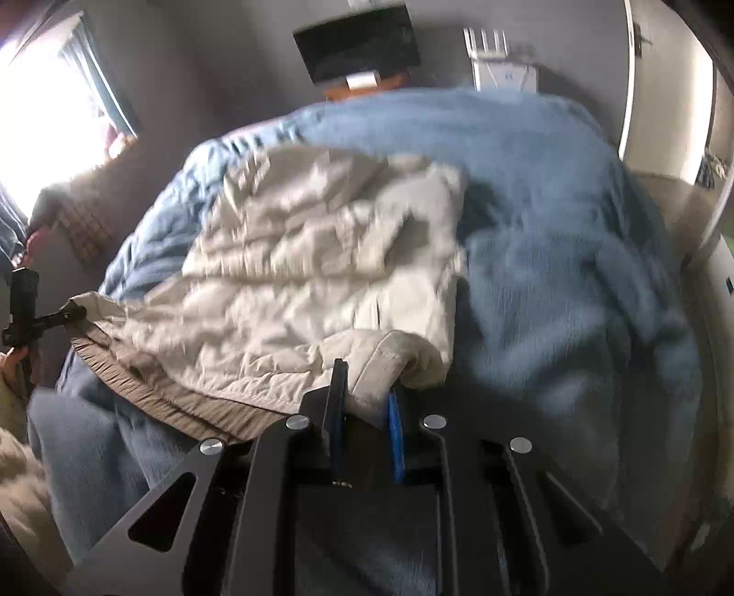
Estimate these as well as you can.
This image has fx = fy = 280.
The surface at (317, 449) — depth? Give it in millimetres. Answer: about 70 millimetres
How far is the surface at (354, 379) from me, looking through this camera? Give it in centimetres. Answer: about 11.0 centimetres
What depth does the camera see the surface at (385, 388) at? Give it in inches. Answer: about 4.1 inches
